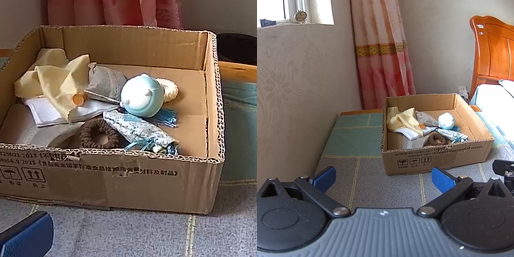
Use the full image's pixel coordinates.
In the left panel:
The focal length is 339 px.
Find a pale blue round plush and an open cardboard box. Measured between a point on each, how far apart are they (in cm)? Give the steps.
Pale blue round plush: pixel (143, 95), depth: about 36.2 cm
Open cardboard box: pixel (93, 179), depth: about 28.3 cm
Gap across the image: about 9.0 cm
Depth gap = 36.2 - 28.3 = 7.9 cm
Total distance = sqrt(gap across the image^2 + depth gap^2) = sqrt(9.0^2 + 7.9^2) = 12.0 cm
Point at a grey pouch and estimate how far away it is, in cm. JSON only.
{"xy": [104, 82], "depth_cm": 38.8}
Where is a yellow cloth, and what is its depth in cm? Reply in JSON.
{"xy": [57, 83], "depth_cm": 38.7}
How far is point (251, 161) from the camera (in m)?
0.371
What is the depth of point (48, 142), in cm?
32.4
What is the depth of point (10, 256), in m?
0.093
